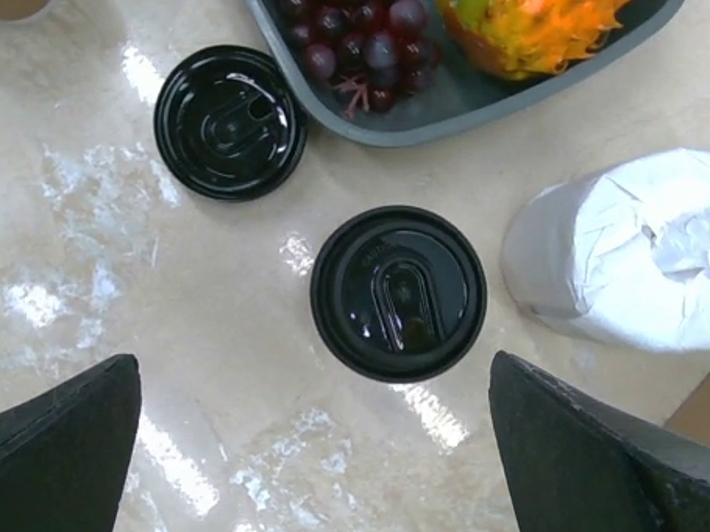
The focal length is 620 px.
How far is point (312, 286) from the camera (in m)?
0.304
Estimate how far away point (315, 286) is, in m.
0.303
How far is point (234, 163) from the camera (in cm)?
37.8
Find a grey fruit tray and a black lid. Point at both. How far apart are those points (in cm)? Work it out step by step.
Grey fruit tray: at (465, 97), depth ~ 40.2 cm
Black lid: at (230, 119), depth ~ 37.5 cm
Gap in the image plane ~ 15.2 cm
Depth gap = 40.2 - 37.5 = 2.7 cm
Total distance = sqrt(gap in the image plane**2 + depth gap**2) = sqrt(15.2**2 + 2.7**2) = 15.4 cm
